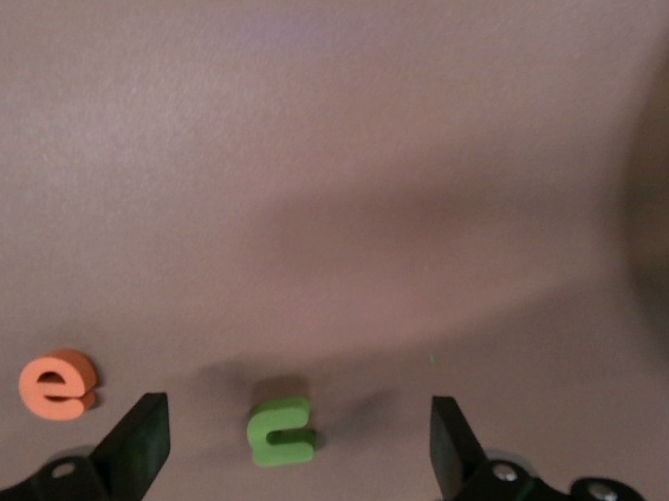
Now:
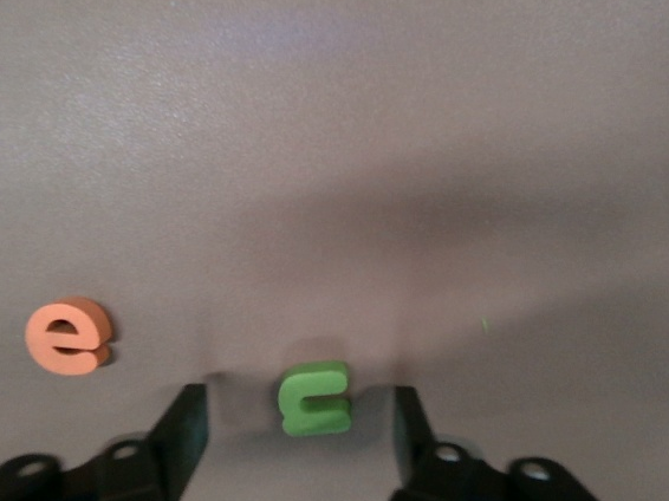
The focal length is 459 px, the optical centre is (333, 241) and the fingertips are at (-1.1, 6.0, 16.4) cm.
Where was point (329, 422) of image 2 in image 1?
[293, 453]
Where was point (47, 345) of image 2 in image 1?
[39, 394]
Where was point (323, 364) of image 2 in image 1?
[286, 401]
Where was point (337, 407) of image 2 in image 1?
[300, 439]
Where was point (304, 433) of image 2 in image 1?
[271, 463]
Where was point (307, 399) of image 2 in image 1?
[273, 433]
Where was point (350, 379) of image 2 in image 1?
[311, 413]
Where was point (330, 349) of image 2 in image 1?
[293, 386]
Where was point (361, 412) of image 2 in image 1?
[325, 442]
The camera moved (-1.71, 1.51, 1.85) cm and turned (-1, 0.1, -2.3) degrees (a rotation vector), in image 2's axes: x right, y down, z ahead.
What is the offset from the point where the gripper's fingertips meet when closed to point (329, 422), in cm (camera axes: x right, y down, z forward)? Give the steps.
In image 1: (293, 453)
Lens distortion: small
Without the rotation = (293, 453) rotated by (1, -0.1, 2.3) degrees = (284, 442)
Disparity in x = 284 - 329 = -45 px
Pixels from centre = 284 - 333 = -49 px
Depth = (focal length · move right - pixels from centre · move ahead) / disparity = (459 · (-1.71) - (-49) · 1.85) / (-45) = (-784.89 - (-90.65)) / (-45) = -694.24 / (-45) = 15.4 cm
Right of the camera = (x - centre x) · depth / focal length = (329 - 333) · 15.4 / 459 = -0.1 cm
Down from the camera = (y - centre y) · depth / focal length = (422 - 241) · 15.4 / 459 = 6.1 cm
From the fingertips = (right, down, depth) - fingertips = (-0.1, 6.1, 15.4) - (-1.1, 6.0, 16.4) = (1.0, 0.1, -1.0) cm
Would the fingertips close on that exact spot? yes
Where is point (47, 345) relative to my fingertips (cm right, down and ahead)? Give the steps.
In image 1: (39, 394)
Lens distortion: small
Without the rotation = (39, 394) rotated by (1, -0.1, 2.3) degrees = (34, 373)
Disparity in y = 373 - 345 = 28 px
Pixels from centre = 373 - 241 = 132 px
Depth = (focal length · move down - pixels from centre · move ahead) / disparity = (459 · 1.51 - 132 · 1.85) / 28 = (693.09 - 244.2) / 28 = 448.89 / 28 = 16.0 cm
Right of the camera ≈ -10.1 cm
Down from the camera ≈ 3.7 cm
From the fingertips = (right, down, depth) - fingertips = (-10.1, 3.7, 16.0) - (-1.1, 6.0, 16.4) = (-9.0, -2.3, -0.4) cm
Would the fingertips close on that exact spot? no
